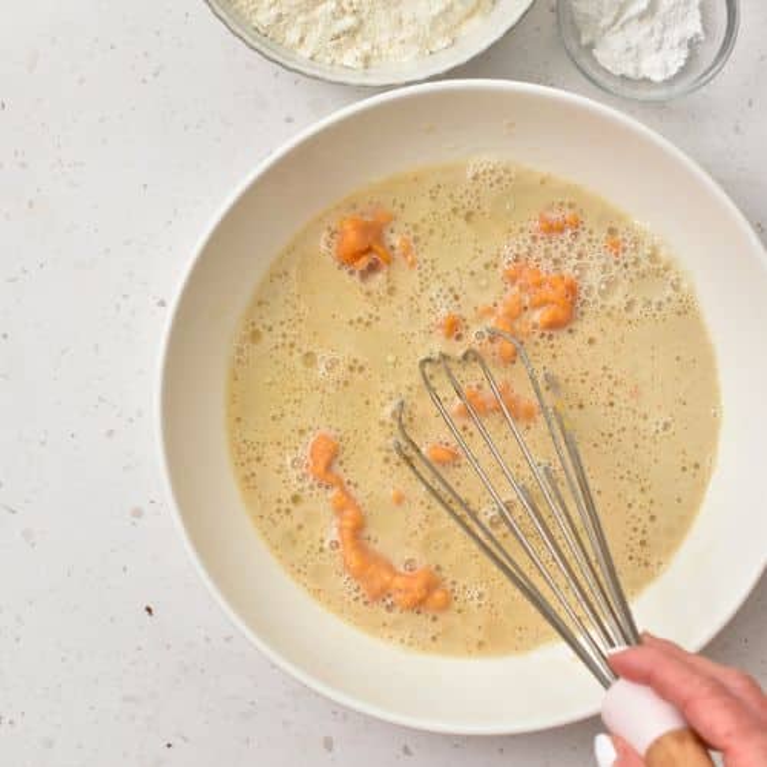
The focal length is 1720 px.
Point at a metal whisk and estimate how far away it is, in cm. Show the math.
Position in the image: (569, 553)
Opposite edges: (441, 356), (612, 681)
Span in pixels = sqrt((612 - 441)^2 + (681 - 356)^2) = 367 px
True span ≈ 14.0 cm
Depth = focal length * true span / span in pixels = 1720 * 14.0 / 367 = 65.6 cm
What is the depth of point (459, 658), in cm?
68.5
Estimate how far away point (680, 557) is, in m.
0.687
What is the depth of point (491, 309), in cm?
67.8
